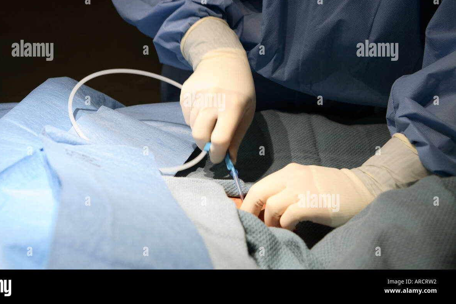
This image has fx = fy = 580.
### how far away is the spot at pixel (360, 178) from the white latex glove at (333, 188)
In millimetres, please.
It's about 45 mm.

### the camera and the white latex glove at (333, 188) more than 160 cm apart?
No

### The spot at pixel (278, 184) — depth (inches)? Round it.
29 in or so.

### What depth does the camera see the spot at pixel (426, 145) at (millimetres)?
I'd say 692 mm.

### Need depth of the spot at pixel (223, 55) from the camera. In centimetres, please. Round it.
About 86 cm from the camera.

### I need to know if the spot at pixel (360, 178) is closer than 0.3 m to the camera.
No

